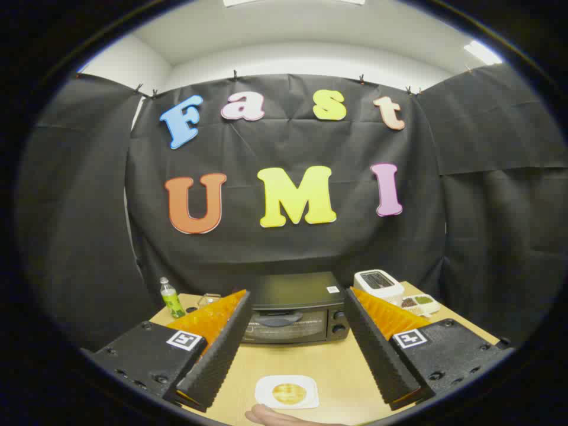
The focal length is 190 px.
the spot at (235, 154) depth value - 35.1 inches
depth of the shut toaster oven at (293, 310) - 15.9 inches
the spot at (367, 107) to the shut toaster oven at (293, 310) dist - 49.3 inches
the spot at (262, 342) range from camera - 17.2 inches
